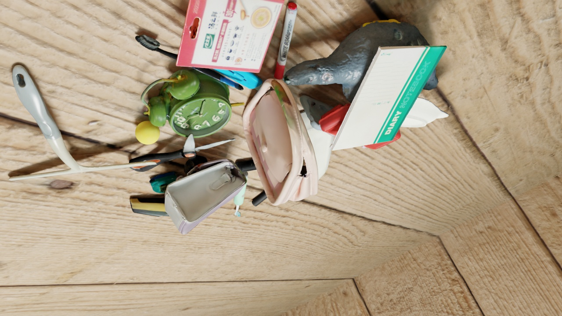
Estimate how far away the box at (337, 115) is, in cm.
80.1
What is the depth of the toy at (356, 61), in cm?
69.0
